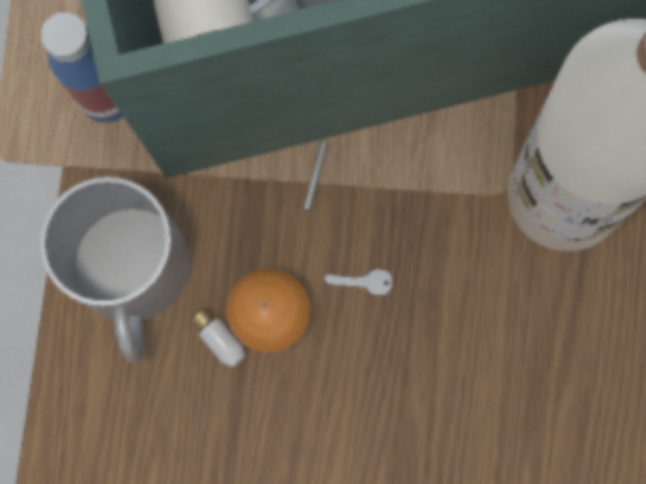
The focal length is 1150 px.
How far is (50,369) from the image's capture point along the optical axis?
0.859 meters

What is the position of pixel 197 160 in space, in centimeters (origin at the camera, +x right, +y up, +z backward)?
(-9.3, 6.0, -85.7)

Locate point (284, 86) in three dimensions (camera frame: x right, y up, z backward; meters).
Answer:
(-0.025, 0.100, -0.747)

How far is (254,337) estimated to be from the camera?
2.660 ft

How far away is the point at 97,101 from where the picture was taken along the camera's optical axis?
33.09 inches

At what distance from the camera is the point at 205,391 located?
2.793 ft

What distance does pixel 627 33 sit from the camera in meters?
0.609

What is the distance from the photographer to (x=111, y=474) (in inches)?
33.15

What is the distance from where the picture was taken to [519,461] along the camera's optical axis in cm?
83.3

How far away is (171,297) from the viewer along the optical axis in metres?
0.847
